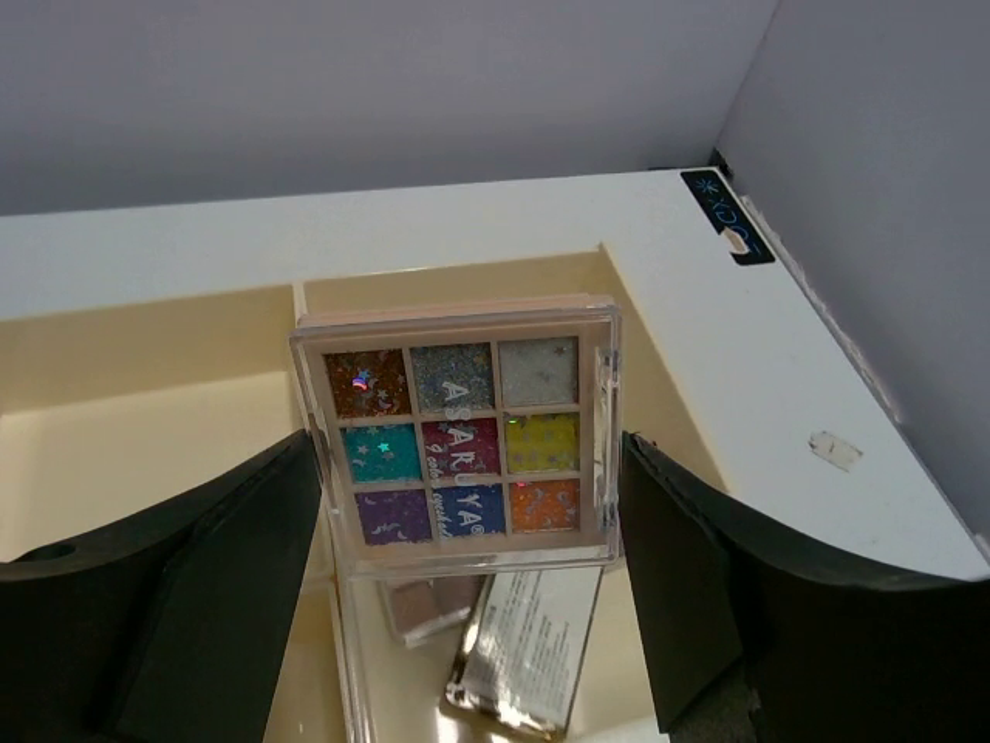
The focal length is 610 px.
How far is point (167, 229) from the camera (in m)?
0.400
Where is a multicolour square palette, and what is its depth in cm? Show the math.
Position in the image: (466, 424)
Edges: (319, 449), (618, 427)
Size in the image = √((618 − 319)² + (449 − 427)²) = 300 px
Actual size ≈ 6.6 cm
Depth = focal length × actual size / size in the image = 610 × 6.6 / 300 = 13.4 cm
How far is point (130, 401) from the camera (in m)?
0.321
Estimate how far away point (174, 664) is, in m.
0.079
